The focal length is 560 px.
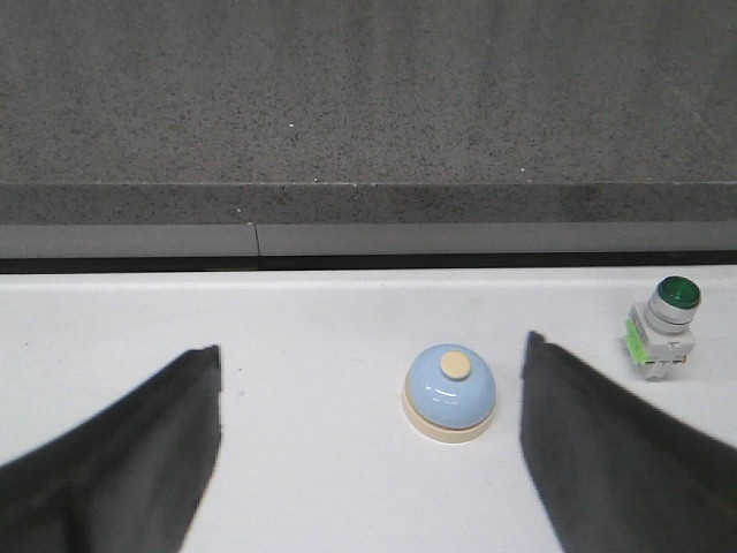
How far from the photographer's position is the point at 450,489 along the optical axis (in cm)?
35.2

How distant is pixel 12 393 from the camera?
0.392 m

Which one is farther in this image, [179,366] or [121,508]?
[179,366]

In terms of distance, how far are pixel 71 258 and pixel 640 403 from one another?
497mm

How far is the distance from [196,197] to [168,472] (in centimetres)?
35.2

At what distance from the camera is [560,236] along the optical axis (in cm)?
47.3

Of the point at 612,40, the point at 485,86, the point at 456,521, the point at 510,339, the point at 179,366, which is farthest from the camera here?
the point at 612,40

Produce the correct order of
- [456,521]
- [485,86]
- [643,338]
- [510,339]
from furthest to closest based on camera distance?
[485,86], [510,339], [643,338], [456,521]

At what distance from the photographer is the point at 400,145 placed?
450mm

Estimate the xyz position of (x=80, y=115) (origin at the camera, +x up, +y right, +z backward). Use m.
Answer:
(0.112, -0.240, -0.472)

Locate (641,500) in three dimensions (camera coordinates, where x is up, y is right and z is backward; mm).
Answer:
(-33, 36, -76)

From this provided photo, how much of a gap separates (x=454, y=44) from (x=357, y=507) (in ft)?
1.491

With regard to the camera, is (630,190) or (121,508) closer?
(121,508)

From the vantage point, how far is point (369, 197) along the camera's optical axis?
0.421 m

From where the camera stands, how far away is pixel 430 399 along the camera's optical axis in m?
0.362

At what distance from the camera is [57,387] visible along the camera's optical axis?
0.396 meters

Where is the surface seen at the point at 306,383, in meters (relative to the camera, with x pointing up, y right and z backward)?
(-0.094, -0.044, -0.402)

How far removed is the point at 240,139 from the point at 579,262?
30.7 centimetres

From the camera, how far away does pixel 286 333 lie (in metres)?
0.433

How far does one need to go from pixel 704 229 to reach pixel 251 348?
0.378 meters

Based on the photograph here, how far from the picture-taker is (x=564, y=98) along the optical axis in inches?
19.91

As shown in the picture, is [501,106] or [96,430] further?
[501,106]

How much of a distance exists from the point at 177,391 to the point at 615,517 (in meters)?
0.068
